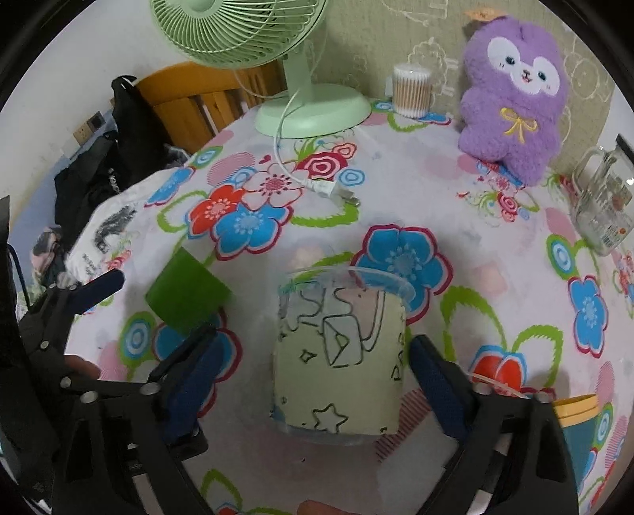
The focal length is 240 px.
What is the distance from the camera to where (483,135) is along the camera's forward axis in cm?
19.4

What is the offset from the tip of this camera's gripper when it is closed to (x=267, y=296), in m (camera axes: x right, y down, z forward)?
(-0.037, -0.017, 0.050)

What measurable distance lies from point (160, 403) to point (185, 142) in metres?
0.87

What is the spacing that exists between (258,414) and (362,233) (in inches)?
6.18

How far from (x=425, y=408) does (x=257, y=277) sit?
0.507 feet

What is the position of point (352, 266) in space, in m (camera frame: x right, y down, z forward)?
(0.027, -0.003, 0.179)

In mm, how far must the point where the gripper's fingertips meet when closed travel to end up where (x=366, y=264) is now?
75

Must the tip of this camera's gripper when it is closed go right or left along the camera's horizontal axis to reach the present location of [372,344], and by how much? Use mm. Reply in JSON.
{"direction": "right", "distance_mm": 21}

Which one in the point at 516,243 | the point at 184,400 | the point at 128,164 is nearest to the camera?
the point at 184,400

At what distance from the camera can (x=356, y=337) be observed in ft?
0.30

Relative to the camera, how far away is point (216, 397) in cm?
14.6

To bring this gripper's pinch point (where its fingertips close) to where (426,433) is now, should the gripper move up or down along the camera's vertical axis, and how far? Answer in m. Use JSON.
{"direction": "down", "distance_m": 0.066}

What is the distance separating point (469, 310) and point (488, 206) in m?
0.12

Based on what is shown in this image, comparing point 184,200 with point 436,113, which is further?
point 436,113

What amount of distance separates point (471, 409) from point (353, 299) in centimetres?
6.3

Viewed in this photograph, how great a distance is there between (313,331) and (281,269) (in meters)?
0.10

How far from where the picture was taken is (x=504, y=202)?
0.19m

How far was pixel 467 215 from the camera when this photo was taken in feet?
0.62

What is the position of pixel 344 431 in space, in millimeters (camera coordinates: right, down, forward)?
(11, 60, 77)

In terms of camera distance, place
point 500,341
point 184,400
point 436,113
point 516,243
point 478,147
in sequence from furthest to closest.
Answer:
point 436,113
point 478,147
point 516,243
point 500,341
point 184,400

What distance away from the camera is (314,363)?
0.293 feet

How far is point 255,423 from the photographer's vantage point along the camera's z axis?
13.5 cm

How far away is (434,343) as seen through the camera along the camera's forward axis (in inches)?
5.68

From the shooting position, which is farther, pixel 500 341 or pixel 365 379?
pixel 500 341

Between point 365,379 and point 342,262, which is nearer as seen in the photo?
point 365,379

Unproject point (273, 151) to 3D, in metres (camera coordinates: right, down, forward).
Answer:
(-0.051, -0.146, 0.271)

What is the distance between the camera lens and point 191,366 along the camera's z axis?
0.08m
